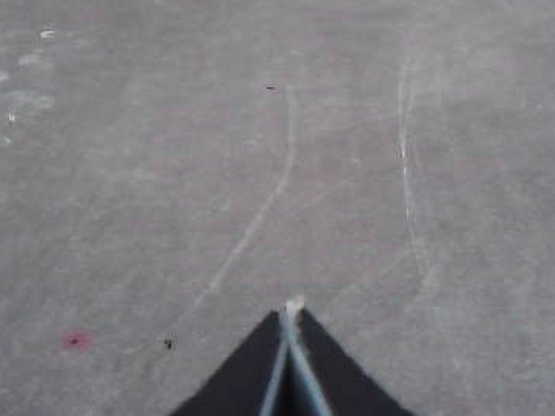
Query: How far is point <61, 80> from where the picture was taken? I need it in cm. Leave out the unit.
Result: 48.8
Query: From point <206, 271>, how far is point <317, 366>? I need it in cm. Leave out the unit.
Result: 22.9
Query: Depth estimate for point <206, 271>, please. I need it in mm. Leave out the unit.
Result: 329
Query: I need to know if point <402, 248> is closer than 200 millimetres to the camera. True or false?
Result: false
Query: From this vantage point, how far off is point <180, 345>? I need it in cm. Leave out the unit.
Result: 29.0
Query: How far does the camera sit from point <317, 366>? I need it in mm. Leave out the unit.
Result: 104
